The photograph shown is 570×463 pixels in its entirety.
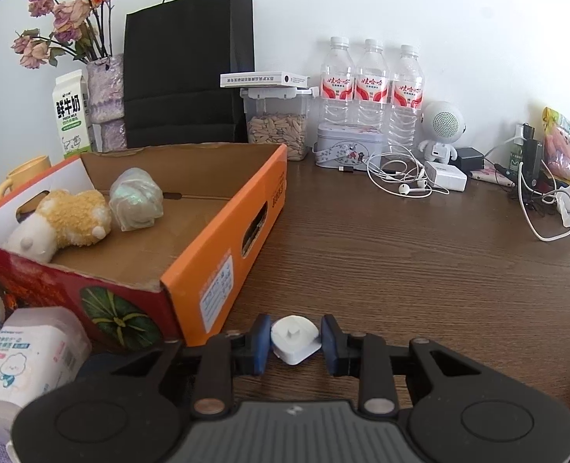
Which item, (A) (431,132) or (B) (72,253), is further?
(A) (431,132)

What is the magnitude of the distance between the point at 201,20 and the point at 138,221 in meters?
0.369

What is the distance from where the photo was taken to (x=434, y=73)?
433 millimetres

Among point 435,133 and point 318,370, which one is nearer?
point 318,370

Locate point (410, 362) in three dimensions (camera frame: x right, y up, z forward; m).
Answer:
(0.041, -0.042, 0.081)

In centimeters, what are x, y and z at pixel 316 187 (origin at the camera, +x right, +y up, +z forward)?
(4.1, 5.8, 37.5)

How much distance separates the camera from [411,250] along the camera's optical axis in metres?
0.251

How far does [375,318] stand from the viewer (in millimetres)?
183

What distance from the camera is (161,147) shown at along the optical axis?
1.039ft

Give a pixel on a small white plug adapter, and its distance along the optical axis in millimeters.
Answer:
(295, 339), 131 millimeters

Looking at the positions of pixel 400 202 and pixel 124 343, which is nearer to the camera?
pixel 124 343

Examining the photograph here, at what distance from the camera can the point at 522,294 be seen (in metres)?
0.191

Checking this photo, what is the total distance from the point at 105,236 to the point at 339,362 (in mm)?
249

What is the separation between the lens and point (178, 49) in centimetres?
41.5

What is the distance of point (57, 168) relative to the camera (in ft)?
1.012

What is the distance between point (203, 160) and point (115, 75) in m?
0.386

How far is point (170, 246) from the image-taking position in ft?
0.829

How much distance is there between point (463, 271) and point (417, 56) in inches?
15.83
